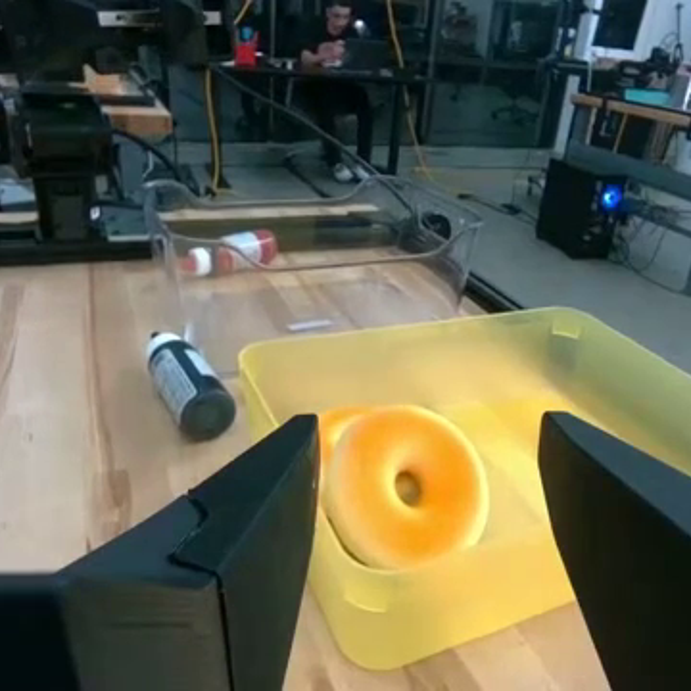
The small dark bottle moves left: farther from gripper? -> yes
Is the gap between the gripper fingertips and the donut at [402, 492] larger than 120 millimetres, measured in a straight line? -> yes
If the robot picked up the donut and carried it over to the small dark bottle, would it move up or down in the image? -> up
